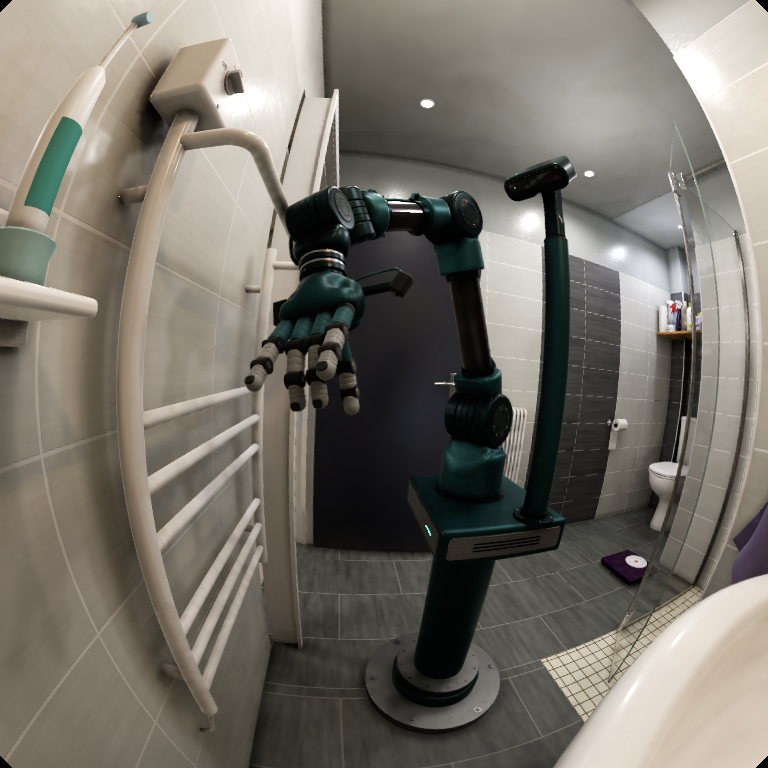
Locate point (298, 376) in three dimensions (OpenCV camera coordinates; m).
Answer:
(-0.078, -0.007, 0.289)

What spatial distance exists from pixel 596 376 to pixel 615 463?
0.77 metres

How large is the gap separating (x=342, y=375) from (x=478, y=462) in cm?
40.6

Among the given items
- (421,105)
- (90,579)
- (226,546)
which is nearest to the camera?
(90,579)

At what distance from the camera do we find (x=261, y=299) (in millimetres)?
686

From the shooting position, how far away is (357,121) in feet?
4.52

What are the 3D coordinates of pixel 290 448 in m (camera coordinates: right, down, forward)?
(-0.263, 0.181, 0.867)

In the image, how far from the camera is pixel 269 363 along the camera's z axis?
282 mm

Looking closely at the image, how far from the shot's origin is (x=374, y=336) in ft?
5.41

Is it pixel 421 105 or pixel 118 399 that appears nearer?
pixel 118 399

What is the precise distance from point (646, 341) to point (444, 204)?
8.365 ft

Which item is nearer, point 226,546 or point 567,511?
point 226,546

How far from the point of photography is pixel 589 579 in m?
1.32

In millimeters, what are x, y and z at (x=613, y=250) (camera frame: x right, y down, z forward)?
(1831, -1065, 1961)

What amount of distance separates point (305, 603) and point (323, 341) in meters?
1.41

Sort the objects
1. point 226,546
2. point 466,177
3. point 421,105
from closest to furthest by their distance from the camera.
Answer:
point 226,546 → point 421,105 → point 466,177

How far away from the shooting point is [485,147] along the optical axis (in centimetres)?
150.1

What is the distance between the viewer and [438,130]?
55.54 inches

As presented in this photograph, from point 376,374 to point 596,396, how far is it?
1.63 metres

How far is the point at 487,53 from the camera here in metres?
0.79

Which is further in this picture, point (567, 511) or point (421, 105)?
point (567, 511)

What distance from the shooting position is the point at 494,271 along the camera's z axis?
1.85 metres

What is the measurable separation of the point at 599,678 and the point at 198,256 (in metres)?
1.74
